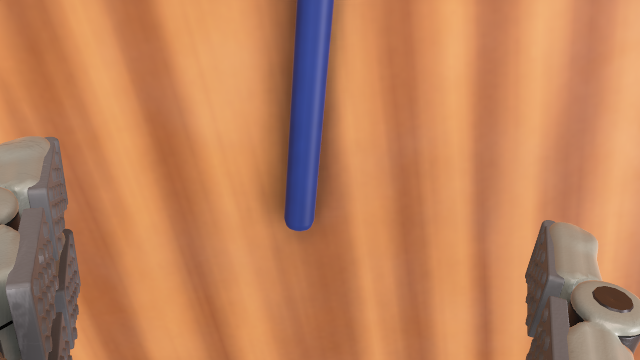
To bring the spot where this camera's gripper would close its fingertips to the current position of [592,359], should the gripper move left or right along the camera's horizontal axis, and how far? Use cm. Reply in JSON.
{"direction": "right", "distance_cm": 5.3}

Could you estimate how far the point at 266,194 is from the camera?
10.24 inches

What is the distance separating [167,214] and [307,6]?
0.395 feet

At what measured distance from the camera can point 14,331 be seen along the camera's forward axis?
0.305ft

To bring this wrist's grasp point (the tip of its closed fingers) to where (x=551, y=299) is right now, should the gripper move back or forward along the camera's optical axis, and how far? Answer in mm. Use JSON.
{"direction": "back", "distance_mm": 30}

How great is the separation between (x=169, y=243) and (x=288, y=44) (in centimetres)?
11.5

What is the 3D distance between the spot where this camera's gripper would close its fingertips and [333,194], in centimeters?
11.6

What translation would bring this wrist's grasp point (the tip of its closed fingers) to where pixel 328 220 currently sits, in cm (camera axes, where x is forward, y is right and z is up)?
(12.2, 0.8, -0.6)

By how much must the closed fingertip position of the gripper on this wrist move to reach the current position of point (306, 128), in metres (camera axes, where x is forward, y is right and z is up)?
(0.084, -0.002, 0.034)

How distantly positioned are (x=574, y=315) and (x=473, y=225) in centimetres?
15.5

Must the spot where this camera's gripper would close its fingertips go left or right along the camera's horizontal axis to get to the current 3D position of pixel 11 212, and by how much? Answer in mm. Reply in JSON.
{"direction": "left", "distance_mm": 54}

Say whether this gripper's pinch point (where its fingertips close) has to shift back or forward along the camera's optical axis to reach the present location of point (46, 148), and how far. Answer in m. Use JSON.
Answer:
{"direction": "back", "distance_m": 0.020}

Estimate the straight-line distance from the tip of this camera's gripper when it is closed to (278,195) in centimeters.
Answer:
11.7

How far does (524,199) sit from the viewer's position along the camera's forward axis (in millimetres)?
262

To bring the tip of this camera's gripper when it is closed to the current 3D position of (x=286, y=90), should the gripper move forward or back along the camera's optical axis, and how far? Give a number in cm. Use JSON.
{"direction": "forward", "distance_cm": 9.0}

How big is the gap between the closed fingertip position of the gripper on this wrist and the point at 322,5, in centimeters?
9.8

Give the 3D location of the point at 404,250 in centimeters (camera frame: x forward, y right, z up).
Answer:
(27.6, 4.2, -3.5)

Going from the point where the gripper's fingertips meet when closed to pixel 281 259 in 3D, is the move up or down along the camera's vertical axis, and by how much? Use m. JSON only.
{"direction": "down", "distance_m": 0.026}

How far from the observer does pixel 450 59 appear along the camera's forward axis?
0.229m

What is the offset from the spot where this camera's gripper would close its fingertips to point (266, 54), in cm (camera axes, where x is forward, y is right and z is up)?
(8.3, -1.8, 6.5)
